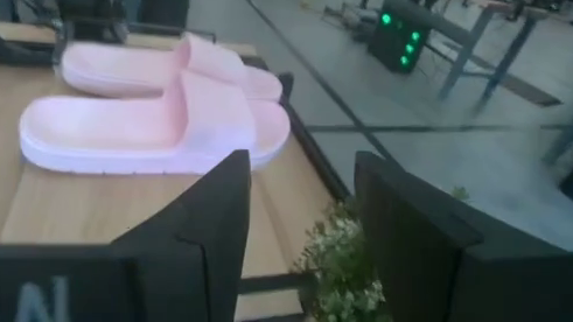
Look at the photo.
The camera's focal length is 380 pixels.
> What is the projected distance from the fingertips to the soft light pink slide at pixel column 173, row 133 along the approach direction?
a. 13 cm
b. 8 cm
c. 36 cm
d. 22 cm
d
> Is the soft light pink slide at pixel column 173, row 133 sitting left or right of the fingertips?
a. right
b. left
b
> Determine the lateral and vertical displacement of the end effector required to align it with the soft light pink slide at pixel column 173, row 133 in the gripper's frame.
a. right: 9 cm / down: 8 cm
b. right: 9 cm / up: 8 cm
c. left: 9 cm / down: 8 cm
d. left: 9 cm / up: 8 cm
c
